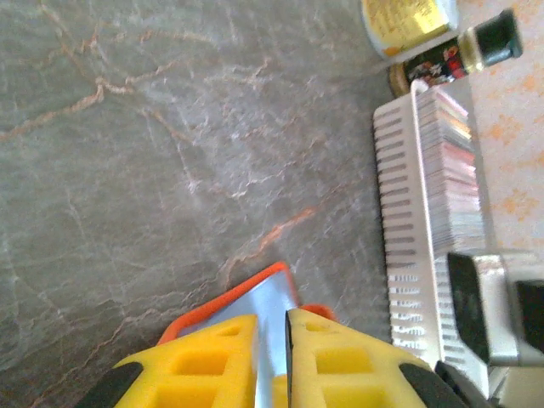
Q1. which is further from the gripper's fingertips, the credit cards at 450,162 or the card holder at 223,301? give the object's name.
A1. the credit cards

Q2. which direction does the card holder at 223,301 need to be dragged to reach the white slotted tray at 399,195, right or left?
A2. right

Q3. Is a 7 centimeters forward movement of the gripper going to overshoot the white slotted tray at 399,195 with the fingertips?
A3. no

Q4. Quick one: in the image, is the card holder at 223,301 down or up from the white slotted tray at 399,195?
A4. down

